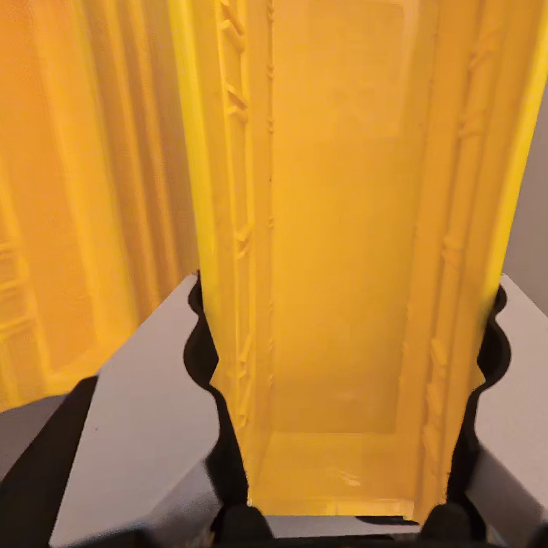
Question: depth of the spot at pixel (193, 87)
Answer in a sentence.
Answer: Looking through the camera, the spot at pixel (193, 87) is about 11.2 cm away.

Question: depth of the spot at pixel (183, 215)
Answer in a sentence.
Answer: Looking through the camera, the spot at pixel (183, 215) is about 31.6 cm away.

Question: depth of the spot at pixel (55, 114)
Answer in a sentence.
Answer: Looking through the camera, the spot at pixel (55, 114) is about 33.4 cm away.

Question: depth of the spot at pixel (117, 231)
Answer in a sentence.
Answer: Looking through the camera, the spot at pixel (117, 231) is about 21.8 cm away.

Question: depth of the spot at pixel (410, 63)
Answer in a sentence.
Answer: Looking through the camera, the spot at pixel (410, 63) is about 18.3 cm away.

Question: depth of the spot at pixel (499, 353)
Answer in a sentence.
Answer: Looking through the camera, the spot at pixel (499, 353) is about 8.6 cm away.

